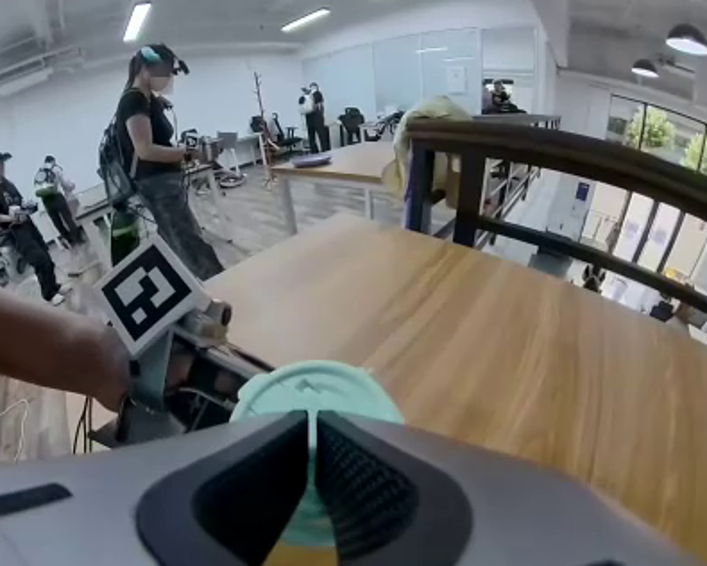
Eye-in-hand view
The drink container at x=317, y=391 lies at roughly 0.4ft from the camera.
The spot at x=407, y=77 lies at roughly 13.1ft from the camera.
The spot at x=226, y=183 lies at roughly 15.0ft from the camera.
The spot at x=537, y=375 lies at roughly 1.1ft from the camera.
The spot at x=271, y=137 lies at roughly 17.1ft from the camera.
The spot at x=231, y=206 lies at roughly 12.1ft from the camera.
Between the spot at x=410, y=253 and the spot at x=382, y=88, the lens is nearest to the spot at x=410, y=253.
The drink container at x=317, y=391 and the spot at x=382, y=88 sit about 18.1ft from each other.
